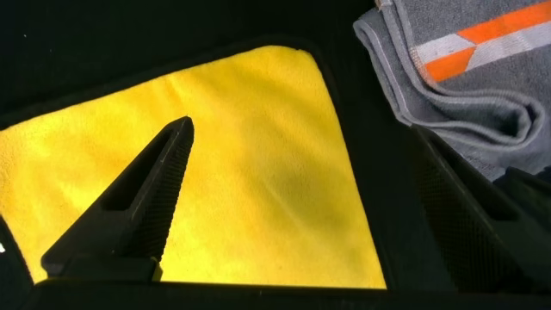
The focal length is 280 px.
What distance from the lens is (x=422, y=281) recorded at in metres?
0.258

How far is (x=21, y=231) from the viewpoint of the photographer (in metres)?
0.218

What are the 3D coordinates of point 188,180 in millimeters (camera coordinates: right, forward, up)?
(-66, 227, -22)

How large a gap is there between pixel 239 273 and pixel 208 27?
203mm

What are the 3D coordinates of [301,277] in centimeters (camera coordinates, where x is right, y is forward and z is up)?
(2.8, 24.3, -10.9)

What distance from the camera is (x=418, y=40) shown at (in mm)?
215

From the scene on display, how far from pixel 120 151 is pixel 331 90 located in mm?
178

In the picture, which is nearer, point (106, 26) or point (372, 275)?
point (106, 26)

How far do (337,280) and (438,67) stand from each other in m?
0.197

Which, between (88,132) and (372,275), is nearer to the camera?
(88,132)

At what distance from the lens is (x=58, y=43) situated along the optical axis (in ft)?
0.685

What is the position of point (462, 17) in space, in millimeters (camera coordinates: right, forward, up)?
(153, 219, 108)

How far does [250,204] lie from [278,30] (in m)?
0.143

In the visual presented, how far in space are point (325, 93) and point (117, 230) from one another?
7.57 inches

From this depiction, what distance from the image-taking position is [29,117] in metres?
0.212

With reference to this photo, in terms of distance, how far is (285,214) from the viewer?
0.236 m

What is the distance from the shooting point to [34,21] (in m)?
0.206

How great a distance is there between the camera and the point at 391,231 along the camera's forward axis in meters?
0.250

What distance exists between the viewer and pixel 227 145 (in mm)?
225

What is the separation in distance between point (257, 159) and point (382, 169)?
110 millimetres
